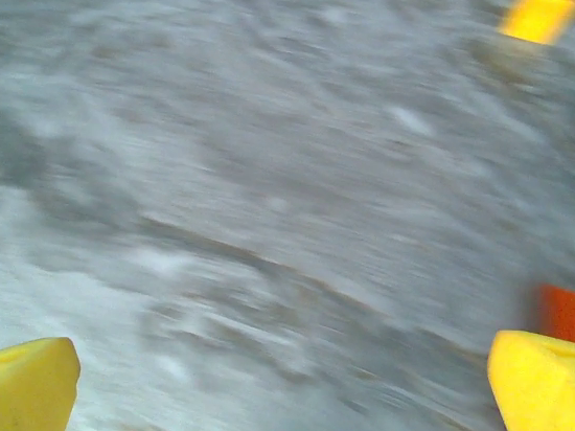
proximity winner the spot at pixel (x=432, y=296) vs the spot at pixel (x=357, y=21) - The spot at pixel (x=432, y=296)
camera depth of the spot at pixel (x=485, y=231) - 264 millimeters
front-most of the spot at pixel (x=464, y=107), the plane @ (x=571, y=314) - The plane @ (x=571, y=314)
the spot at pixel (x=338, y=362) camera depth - 236 millimeters
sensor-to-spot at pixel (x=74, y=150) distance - 284 millimeters
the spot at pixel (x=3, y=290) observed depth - 248 millimeters
